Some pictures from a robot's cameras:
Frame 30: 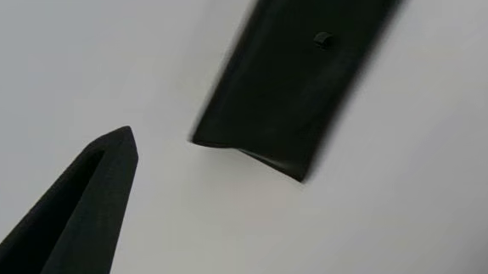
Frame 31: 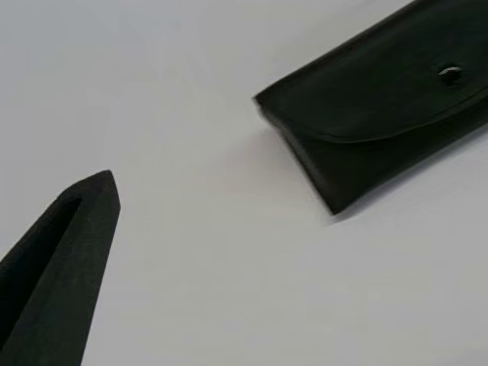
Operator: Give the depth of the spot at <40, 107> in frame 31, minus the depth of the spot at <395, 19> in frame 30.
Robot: 15 centimeters
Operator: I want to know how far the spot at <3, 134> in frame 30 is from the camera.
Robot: 43 centimeters
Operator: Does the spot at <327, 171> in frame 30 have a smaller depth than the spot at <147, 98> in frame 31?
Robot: yes
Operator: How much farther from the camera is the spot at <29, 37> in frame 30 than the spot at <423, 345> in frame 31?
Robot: 13 centimeters
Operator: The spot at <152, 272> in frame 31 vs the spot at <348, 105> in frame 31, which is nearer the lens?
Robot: the spot at <348, 105> in frame 31
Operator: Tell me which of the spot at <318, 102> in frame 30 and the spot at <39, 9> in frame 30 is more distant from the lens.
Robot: the spot at <39, 9> in frame 30
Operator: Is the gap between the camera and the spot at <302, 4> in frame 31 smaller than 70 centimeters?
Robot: yes
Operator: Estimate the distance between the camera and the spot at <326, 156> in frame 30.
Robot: 32 centimeters
